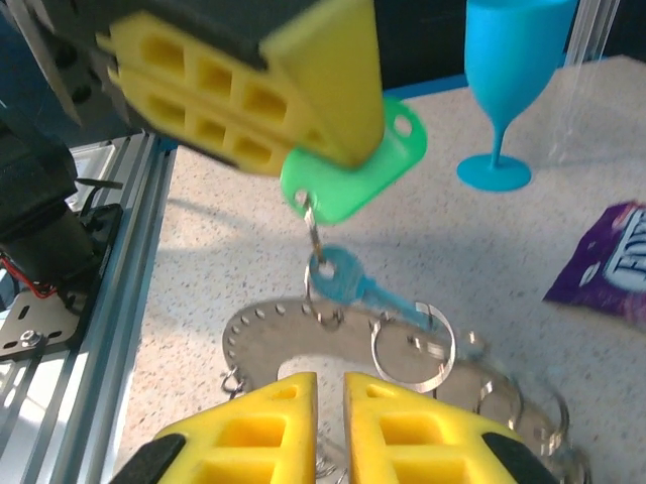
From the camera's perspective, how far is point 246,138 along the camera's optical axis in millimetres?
104

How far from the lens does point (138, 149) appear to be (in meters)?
0.584

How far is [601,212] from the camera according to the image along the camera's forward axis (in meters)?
0.356

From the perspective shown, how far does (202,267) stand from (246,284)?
5.4cm

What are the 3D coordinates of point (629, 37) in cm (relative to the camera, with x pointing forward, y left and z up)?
(61.0, -47.4, 32.4)

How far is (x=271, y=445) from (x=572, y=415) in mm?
231

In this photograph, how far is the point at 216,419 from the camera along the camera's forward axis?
69 mm

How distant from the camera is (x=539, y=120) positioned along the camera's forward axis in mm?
498

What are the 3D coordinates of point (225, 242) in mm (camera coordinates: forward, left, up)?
(393, 98, 4)

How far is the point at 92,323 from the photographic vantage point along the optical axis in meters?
0.334

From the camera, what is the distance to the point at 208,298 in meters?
0.337

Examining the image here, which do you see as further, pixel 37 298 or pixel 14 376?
pixel 37 298

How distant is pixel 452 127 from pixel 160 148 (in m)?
0.431

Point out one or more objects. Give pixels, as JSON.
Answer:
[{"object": "teal-blue key", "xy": [348, 277]}, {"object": "keyring", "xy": [273, 338]}]

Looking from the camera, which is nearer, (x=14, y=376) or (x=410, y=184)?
(x=14, y=376)

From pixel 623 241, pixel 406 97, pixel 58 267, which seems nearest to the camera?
pixel 623 241

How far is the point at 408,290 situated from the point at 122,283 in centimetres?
26.4

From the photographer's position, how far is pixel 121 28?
79 millimetres
